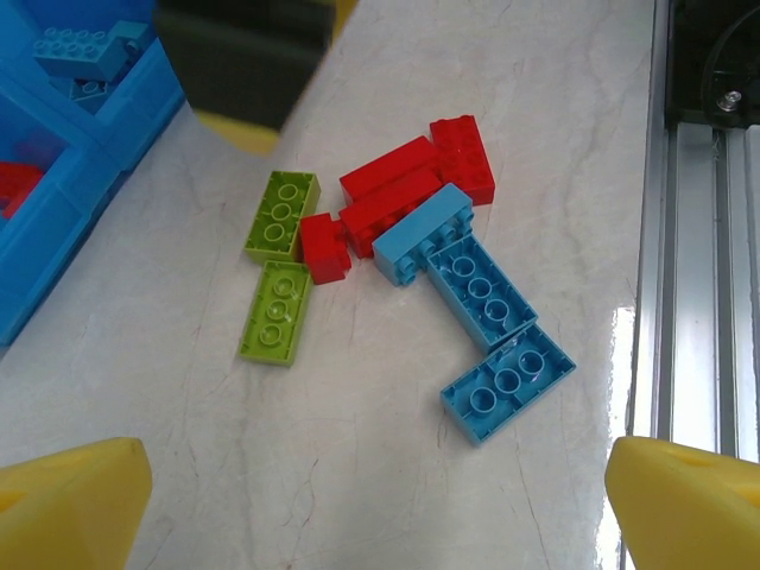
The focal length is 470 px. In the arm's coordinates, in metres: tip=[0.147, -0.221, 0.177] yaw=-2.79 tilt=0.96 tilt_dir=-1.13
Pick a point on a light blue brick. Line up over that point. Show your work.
Light blue brick: pixel (442, 220)
Going straight down, the gripper lands at: (417, 508)
Error right in the picture ≈ 0.023 m
Error up in the picture ≈ 0.151 m
Picture right, in the arm's axes = (cos(yaw), sin(yaw)) = (cos(-2.79), sin(-2.79)) = (-0.939, -0.344)
Picture up, in the arm's axes = (-sin(yaw), cos(yaw)) = (0.344, -0.939)
Move = error right * picture right + error up * picture up = 0.023 * (-0.939, -0.344) + 0.151 * (0.344, -0.939) = (0.030, -0.150) m
Goal = tip + move = (0.147, -0.221) + (0.030, -0.150) = (0.177, -0.371) m
Distance to move = sqrt(0.030^2 + (-0.150)^2) = 0.153 m
Lined up before the move (within 0.02 m)? 0.153 >= 0.02, so no
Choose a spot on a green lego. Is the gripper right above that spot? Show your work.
Green lego: pixel (280, 302)
Going straight down, the gripper lands at: (417, 508)
Error right in the picture ≈ -0.077 m
Error up in the picture ≈ 0.115 m
Picture right, in the arm's axes = (cos(yaw), sin(yaw)) = (cos(-2.79), sin(-2.79)) = (-0.939, -0.344)
Picture up, in the arm's axes = (-sin(yaw), cos(yaw)) = (0.344, -0.939)
Move = error right * picture right + error up * picture up = -0.077 * (-0.939, -0.344) + 0.115 * (0.344, -0.939) = (0.112, -0.081) m
Goal = tip + move = (0.147, -0.221) + (0.112, -0.081) = (0.259, -0.302) m
Distance to move = sqrt(0.112^2 + (-0.081)^2) = 0.138 m
Lined up (within 0.02 m)? 0.138 >= 0.02, so no
